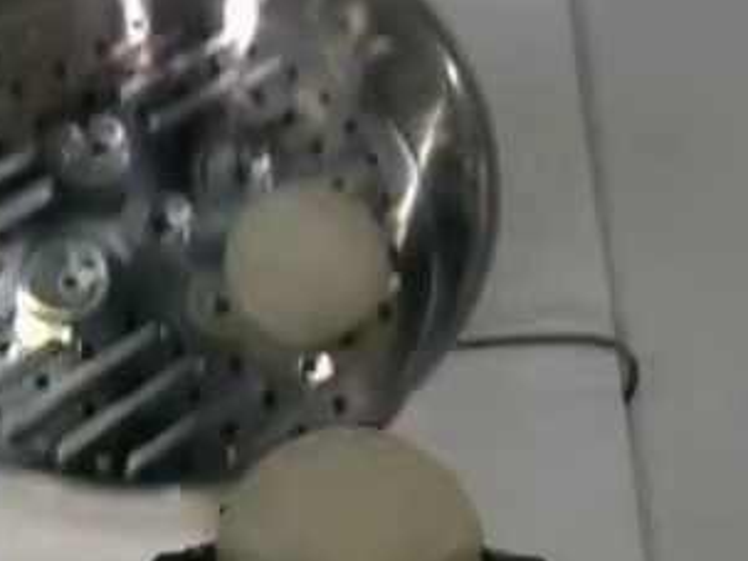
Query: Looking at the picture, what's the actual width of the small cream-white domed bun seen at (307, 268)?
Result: Around 75 millimeters.
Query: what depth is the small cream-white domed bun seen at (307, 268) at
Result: Around 363 millimeters.
